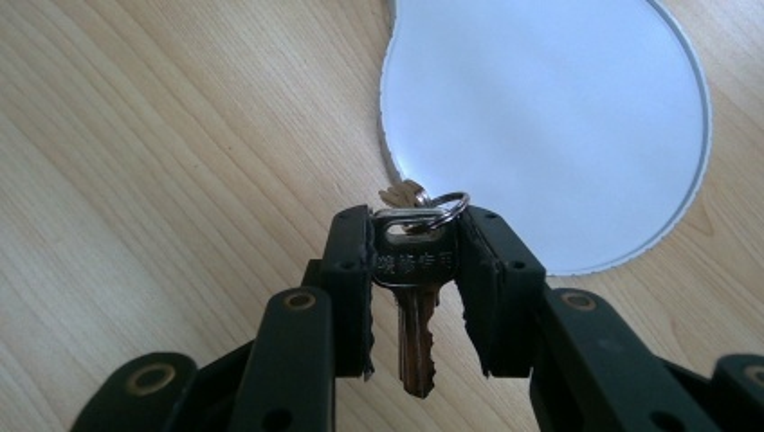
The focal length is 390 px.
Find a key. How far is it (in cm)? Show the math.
Position in the image: (415, 269)
Opposite edges: (411, 393), (417, 209)
Span in the image = √((417 − 411)² + (393 − 209)²) = 184 px
Real span ≈ 4.7 cm
Distance from the camera = focal length × real span ÷ span in the image = 390 × 4.7 ÷ 184 = 10.0 cm
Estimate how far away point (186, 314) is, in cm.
18.3
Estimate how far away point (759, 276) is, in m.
0.203
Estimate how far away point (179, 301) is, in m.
0.183
